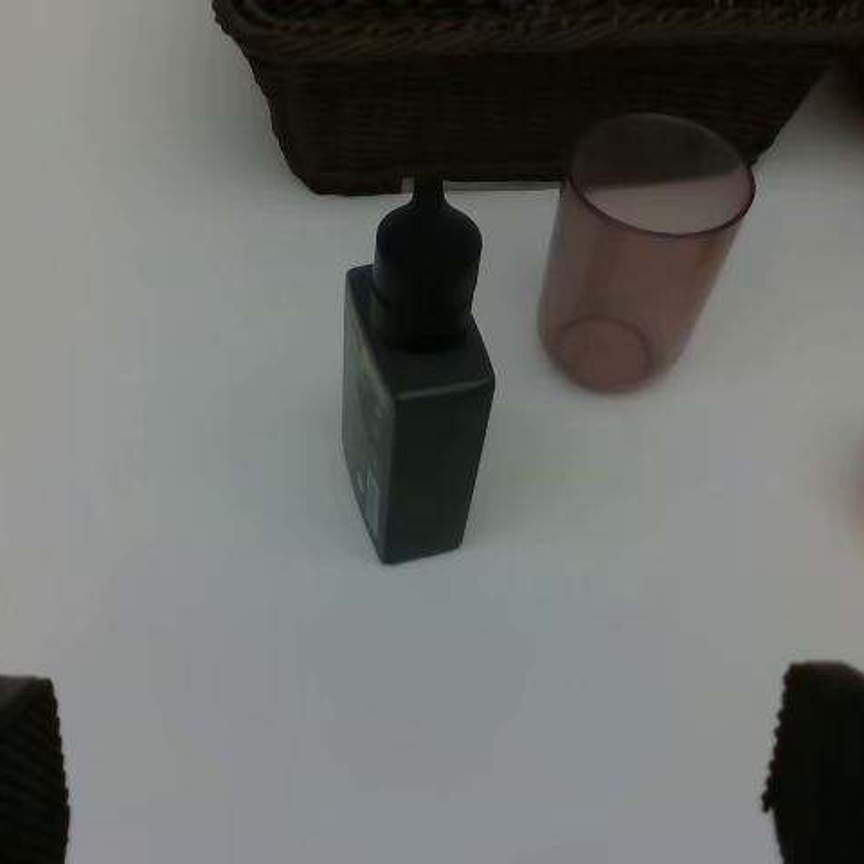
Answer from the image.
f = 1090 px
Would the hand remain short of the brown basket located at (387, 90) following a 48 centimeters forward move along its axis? no
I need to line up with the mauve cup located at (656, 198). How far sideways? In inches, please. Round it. right by 4 inches
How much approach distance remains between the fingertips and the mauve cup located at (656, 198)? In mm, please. about 314 millimeters
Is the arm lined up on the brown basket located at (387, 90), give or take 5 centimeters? yes
